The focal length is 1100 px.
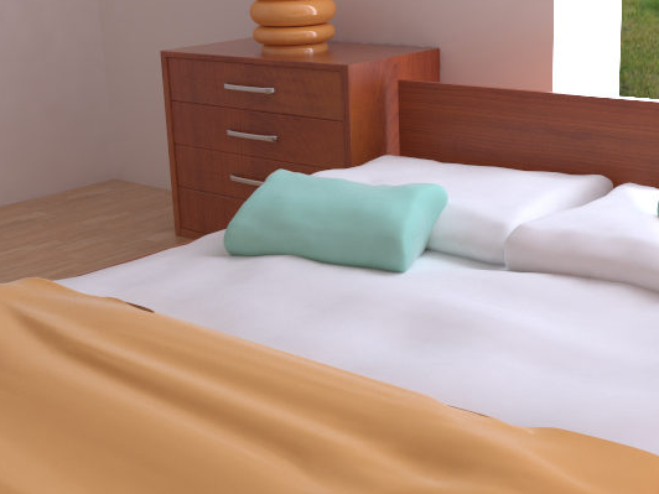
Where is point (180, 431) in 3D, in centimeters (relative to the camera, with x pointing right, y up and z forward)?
(-20, -25, 150)

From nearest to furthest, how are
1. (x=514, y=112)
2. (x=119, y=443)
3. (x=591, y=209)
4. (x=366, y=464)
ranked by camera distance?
(x=366, y=464)
(x=119, y=443)
(x=591, y=209)
(x=514, y=112)

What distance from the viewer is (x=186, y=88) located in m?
3.49

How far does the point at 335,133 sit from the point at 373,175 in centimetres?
41

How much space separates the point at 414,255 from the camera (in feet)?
7.48

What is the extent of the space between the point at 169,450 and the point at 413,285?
0.79 meters

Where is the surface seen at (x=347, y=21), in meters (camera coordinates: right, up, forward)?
(0.06, 0.72, 3.50)

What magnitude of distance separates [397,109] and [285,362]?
1.59m

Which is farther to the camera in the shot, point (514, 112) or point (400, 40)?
point (400, 40)

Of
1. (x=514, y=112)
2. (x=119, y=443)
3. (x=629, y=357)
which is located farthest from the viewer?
(x=514, y=112)

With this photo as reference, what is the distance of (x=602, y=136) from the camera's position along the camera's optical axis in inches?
106

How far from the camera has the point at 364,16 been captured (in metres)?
3.44

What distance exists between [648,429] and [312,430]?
0.46m

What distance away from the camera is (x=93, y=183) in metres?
4.49

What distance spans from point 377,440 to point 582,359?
1.59 feet

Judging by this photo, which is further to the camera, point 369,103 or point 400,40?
point 400,40

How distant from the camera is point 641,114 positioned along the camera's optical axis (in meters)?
2.61

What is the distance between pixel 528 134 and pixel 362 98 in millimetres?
491

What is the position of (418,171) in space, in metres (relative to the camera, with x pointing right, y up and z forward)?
(0.22, 0.19, 2.74)

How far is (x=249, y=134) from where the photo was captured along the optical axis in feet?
10.8

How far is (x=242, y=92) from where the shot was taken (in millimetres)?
3312

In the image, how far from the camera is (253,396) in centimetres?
162
